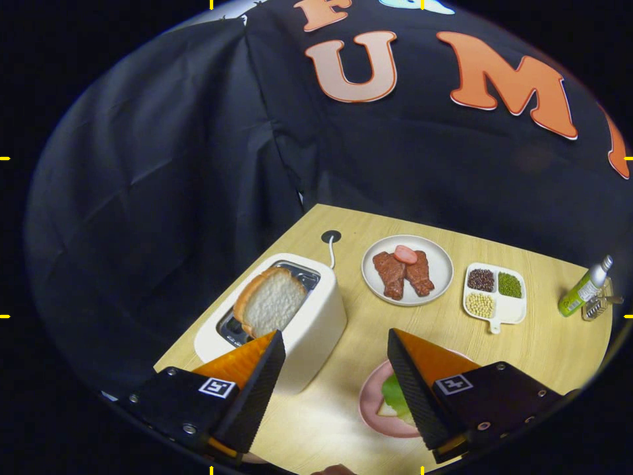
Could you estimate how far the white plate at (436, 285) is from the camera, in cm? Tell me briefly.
Roughly 38.4 cm from the viewpoint.
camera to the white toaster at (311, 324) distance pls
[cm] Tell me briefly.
About 22.2 cm from the camera.
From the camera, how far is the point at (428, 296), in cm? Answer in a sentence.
I'd estimate 37.1 cm.
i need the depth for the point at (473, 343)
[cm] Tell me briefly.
Roughly 26.4 cm from the viewpoint.
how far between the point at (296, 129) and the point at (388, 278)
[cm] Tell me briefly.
About 76.6 cm, straight-line.
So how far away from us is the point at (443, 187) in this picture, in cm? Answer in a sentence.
I'd estimate 54.4 cm.
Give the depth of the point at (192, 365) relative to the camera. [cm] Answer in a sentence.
I'd say 32.4 cm.
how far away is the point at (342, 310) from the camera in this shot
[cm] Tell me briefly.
About 31.3 cm.
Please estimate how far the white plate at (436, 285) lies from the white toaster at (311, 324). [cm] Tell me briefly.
Looks like 29.9 cm.
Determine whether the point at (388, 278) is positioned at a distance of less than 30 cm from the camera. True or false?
false
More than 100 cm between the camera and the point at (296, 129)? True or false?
false
